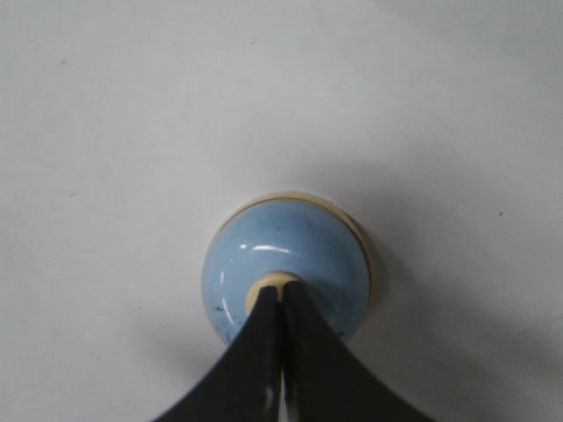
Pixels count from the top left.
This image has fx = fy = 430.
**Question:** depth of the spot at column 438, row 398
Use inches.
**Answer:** 6.8 inches.

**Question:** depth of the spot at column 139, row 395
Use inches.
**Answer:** 7.2 inches.

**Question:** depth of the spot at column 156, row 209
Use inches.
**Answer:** 7.0 inches.

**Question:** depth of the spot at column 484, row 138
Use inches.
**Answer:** 6.5 inches.

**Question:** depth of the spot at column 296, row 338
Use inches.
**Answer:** 3.4 inches.

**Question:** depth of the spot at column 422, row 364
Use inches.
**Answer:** 6.8 inches.

